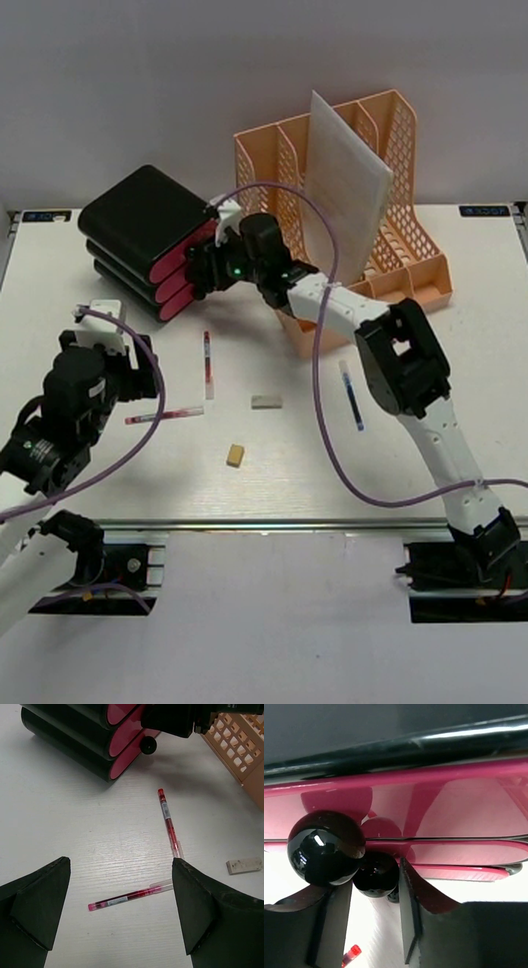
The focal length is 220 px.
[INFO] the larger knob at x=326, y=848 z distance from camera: 8.5 centimeters.
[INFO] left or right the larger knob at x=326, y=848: Left.
